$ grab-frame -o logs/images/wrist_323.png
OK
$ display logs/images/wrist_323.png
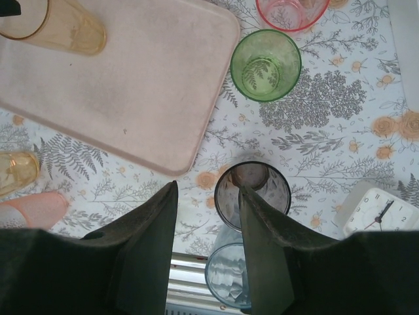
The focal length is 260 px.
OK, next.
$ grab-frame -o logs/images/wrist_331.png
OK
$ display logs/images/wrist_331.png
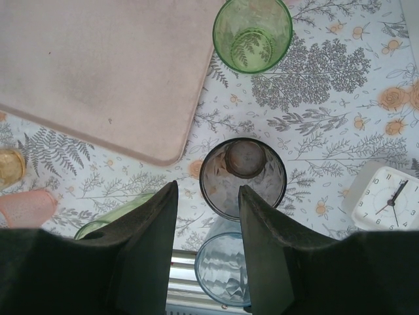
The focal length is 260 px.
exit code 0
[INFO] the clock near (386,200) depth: 33.3 centimetres
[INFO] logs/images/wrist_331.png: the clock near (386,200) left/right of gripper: right
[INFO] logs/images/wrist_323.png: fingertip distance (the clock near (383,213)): 33.8 centimetres
